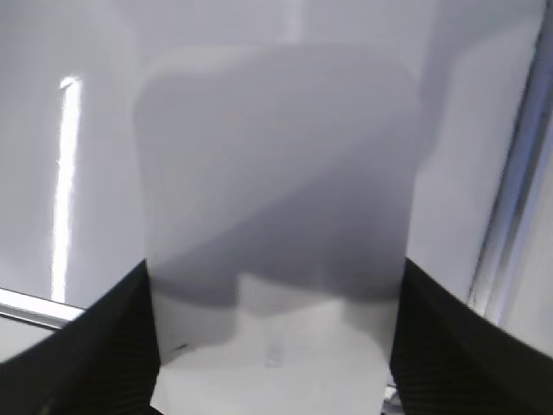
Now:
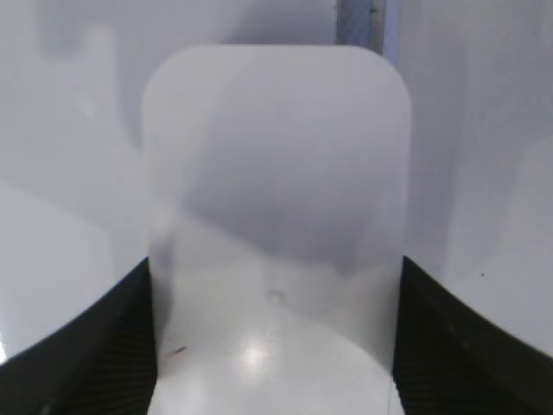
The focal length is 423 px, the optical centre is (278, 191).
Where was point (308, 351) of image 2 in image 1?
out of view
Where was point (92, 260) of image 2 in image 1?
out of view
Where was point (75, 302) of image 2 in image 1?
[362, 15]
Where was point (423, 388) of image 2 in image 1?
on the gripper
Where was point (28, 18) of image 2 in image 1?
out of view
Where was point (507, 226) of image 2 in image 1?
out of view
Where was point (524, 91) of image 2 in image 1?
out of view
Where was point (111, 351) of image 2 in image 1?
on the gripper
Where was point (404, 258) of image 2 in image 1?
on the gripper
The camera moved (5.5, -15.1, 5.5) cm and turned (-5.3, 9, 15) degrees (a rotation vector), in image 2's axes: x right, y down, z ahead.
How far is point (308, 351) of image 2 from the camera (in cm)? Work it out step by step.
In image 1: out of view, so can't triangulate
Depth by eye ≈ 10.5 cm
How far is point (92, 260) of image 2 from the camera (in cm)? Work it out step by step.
In image 1: out of view, so can't triangulate
Depth by eye ≈ 14.8 cm
